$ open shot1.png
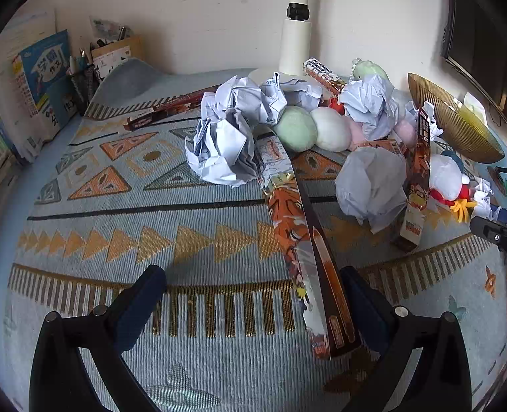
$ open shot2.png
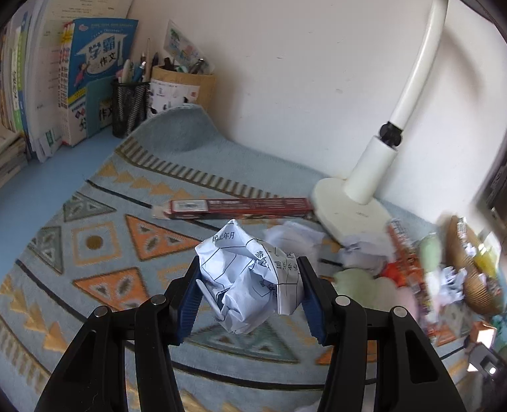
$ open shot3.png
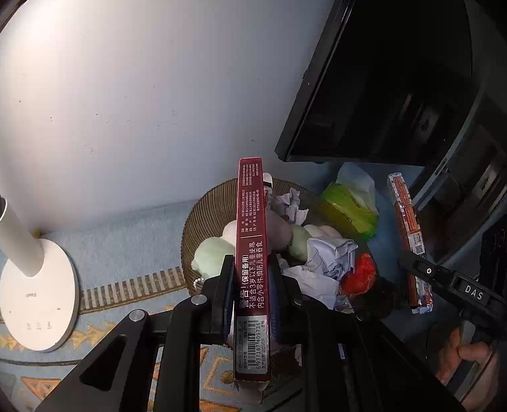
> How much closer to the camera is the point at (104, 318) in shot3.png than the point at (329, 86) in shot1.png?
4.5 cm
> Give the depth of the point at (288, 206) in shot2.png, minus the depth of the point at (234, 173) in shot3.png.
-7.7 cm
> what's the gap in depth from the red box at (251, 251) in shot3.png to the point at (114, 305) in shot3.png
5.9 cm
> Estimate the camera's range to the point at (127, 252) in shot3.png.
22.1 cm
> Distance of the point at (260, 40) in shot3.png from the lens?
17.2 cm
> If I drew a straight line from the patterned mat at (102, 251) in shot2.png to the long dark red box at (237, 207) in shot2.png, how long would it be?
14.6 cm
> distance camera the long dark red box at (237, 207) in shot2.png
21.6 cm
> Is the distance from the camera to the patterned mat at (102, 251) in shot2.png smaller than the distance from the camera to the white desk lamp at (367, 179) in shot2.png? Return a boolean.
True
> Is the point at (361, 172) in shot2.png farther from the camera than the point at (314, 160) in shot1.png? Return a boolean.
True
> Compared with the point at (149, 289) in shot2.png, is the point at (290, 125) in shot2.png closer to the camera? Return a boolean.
False
